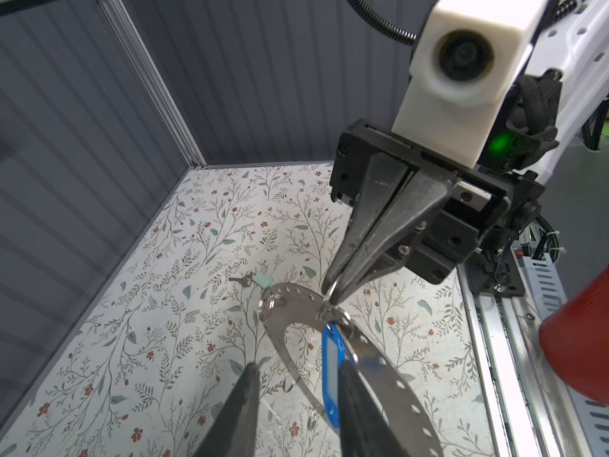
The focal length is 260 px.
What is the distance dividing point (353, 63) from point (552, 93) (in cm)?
44.8

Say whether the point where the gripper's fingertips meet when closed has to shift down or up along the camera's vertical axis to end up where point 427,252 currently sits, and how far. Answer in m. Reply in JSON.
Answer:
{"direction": "up", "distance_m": 0.036}

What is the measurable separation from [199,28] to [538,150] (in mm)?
684

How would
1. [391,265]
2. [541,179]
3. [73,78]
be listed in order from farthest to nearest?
[73,78]
[541,179]
[391,265]

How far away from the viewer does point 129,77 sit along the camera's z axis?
2.092 feet

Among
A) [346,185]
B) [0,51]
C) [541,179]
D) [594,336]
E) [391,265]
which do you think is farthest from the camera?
[0,51]

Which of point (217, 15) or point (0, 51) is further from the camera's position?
point (217, 15)

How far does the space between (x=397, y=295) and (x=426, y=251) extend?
28.6cm

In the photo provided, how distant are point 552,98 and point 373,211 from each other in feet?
0.695

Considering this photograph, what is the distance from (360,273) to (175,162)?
831 mm

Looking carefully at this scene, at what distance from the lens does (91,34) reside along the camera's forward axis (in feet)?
1.794

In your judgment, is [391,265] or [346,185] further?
[346,185]

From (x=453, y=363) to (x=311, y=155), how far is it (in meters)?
0.593

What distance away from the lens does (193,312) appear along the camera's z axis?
48.0 centimetres

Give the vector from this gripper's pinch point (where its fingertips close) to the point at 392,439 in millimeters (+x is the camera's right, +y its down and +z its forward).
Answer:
(25, -3, -31)

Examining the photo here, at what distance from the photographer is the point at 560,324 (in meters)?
0.324

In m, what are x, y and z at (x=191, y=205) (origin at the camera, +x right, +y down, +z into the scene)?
(-0.308, -0.058, 0.691)

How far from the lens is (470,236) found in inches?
6.18

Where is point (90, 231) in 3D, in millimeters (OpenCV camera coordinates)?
(-481, 6, 560)

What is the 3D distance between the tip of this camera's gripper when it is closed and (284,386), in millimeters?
329

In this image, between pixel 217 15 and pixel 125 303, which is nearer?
pixel 125 303

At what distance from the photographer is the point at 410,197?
0.135 meters

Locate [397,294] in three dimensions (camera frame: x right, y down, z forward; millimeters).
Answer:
(156, 103, 434)

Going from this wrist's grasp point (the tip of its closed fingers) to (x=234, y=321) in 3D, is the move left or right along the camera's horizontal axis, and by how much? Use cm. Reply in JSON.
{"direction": "left", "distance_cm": 12.2}

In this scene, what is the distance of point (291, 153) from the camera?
2.588 feet

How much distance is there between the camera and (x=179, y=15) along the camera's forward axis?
577mm

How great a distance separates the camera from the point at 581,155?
0.552 meters
